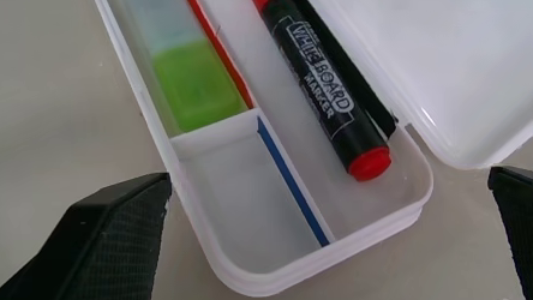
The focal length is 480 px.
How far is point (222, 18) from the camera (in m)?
0.209
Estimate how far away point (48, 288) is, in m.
0.061
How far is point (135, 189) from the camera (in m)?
0.087
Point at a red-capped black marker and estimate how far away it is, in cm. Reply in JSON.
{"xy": [353, 135], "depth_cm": 16.4}
